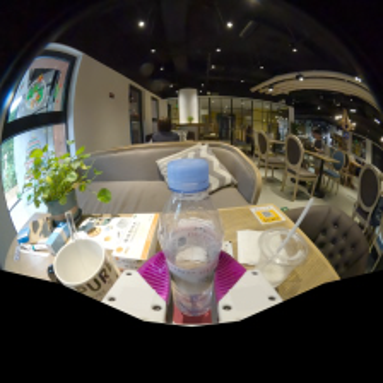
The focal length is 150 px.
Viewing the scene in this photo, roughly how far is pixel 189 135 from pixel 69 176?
3.989 meters

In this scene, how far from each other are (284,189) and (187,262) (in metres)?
2.918

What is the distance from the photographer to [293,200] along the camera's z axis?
6.369ft

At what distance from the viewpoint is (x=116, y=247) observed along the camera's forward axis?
0.861 ft

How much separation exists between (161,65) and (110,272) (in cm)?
452.1

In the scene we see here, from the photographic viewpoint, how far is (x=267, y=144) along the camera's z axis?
2.325 meters

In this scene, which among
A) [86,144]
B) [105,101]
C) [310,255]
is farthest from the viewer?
[105,101]

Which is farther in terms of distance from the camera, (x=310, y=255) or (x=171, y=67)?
(x=171, y=67)

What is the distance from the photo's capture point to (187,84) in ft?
14.013

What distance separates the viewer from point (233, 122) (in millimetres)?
5559

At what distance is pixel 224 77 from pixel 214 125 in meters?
2.174

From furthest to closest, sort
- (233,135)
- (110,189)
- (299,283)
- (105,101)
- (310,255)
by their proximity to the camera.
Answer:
(233,135), (105,101), (110,189), (310,255), (299,283)

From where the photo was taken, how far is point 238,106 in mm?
5291

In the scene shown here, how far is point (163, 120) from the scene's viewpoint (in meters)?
1.815

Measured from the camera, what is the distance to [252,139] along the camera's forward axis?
5598mm

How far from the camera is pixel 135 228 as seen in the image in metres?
0.324

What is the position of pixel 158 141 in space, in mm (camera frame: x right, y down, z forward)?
(-448, -648, 1845)

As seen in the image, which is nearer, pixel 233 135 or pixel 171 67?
pixel 171 67

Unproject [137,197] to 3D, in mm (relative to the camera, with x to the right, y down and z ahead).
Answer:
(-406, 50, 1057)

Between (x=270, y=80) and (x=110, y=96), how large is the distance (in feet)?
14.413

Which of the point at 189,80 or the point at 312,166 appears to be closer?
the point at 312,166

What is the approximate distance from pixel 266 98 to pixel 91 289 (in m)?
6.708

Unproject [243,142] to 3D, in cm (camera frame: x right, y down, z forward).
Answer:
(214.0, -200.4, 577.9)
